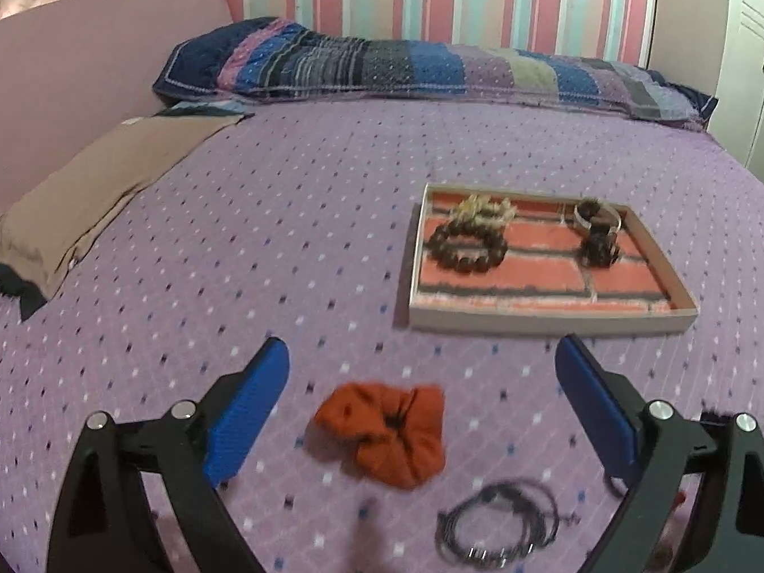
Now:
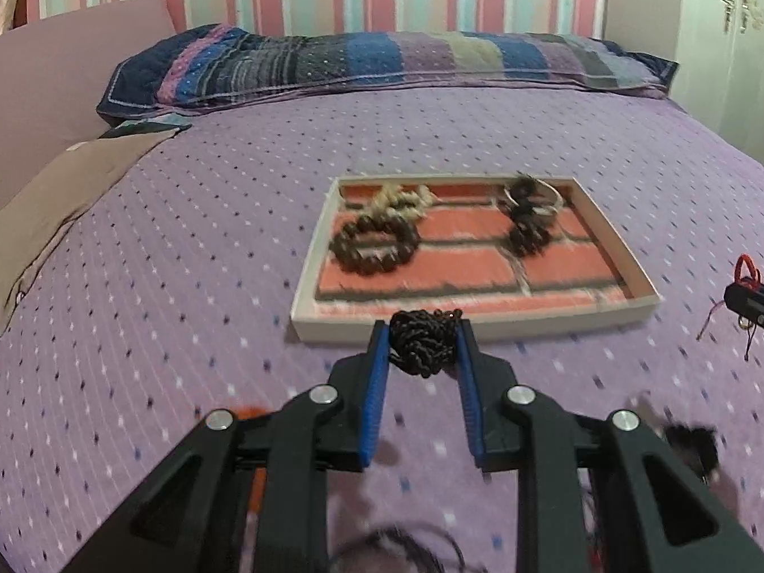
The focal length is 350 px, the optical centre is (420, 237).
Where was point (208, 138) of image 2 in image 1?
[276, 129]
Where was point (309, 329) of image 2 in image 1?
[422, 317]
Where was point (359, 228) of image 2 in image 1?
[450, 231]
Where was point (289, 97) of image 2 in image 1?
[353, 97]
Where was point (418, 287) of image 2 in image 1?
[506, 287]
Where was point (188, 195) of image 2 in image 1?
[267, 182]
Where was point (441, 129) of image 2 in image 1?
[507, 146]
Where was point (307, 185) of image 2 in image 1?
[390, 186]
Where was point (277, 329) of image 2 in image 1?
[384, 315]
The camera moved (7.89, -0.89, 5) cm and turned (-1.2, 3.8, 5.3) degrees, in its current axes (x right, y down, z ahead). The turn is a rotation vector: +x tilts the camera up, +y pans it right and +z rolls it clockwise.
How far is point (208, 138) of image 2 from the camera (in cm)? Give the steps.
Match in image 1: (276, 129)
Lens distortion: too large to triangulate
Estimated depth ≈ 70.3 cm
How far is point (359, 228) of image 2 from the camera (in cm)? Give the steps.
Match in image 1: (450, 231)
Lens distortion: small
Without the rotation = (450, 231) rotated by (1.2, -3.8, -5.3) degrees = (426, 222)
Parallax in x = 426 − 359 = 67 px
Pixels from centre = 426 − 420 = 6 px
Depth = (focal length × move right − pixels from centre × move ahead) / parallax = (350 × 7.89 − 6 × 5) / 67 = (2761.5 − 30) / 67 = 2731.5 / 67 = 40.8 cm
